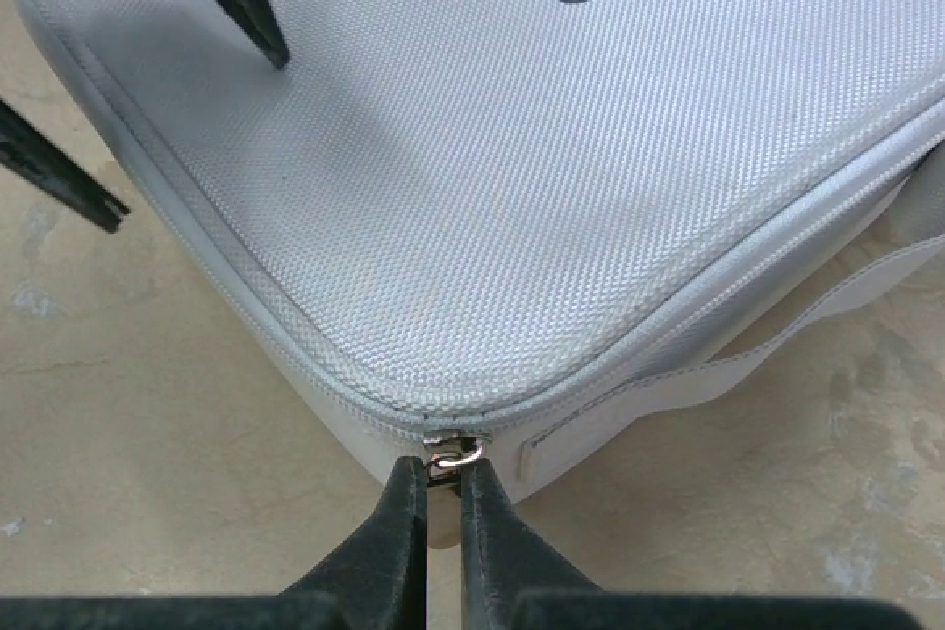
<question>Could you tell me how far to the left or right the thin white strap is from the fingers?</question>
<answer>right 6 in</answer>
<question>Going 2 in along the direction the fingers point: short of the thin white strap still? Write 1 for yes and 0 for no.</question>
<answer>1</answer>
